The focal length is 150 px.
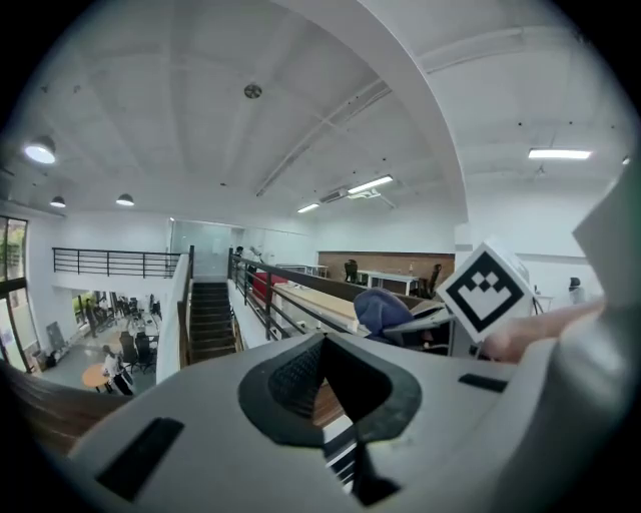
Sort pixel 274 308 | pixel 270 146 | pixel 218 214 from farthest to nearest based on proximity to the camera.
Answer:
pixel 218 214 → pixel 270 146 → pixel 274 308

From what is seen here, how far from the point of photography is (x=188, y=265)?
3948mm

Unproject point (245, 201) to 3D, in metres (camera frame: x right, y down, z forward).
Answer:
(-2.973, -2.123, 5.230)

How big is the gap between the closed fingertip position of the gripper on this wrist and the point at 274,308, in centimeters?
150.6

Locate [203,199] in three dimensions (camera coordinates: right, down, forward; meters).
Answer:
(-4.233, -2.031, 4.336)

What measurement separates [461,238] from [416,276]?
4.899ft

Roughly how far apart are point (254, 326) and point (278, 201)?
5.24 meters

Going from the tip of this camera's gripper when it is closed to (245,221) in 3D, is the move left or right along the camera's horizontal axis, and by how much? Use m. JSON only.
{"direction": "left", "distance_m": 3.002}

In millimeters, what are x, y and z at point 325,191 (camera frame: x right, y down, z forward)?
(53, -2257, 4966)

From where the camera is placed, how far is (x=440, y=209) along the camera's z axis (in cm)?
321.4

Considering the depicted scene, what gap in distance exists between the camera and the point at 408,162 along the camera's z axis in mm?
2808

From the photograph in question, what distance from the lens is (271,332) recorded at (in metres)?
1.57

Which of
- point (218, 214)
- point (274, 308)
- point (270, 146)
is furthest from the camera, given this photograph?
point (218, 214)

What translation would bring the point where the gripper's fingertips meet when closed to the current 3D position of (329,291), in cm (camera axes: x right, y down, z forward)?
(2.2, 12.9, 68.5)

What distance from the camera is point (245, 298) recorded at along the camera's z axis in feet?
8.96

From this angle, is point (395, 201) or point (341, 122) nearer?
point (341, 122)

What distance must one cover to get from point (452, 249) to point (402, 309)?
162.08 inches

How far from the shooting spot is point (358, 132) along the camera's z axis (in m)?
2.27

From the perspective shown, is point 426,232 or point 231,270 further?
point 231,270

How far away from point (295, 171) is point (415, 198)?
3.43 meters

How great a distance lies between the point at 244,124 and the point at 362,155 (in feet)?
8.29

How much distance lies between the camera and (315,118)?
2110mm

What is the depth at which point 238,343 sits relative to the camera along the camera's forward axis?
327.9 cm

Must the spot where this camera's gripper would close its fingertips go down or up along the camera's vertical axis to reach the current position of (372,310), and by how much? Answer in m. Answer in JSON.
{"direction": "down", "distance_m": 0.033}

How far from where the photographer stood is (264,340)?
1.64 metres

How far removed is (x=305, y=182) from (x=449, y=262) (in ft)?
15.07
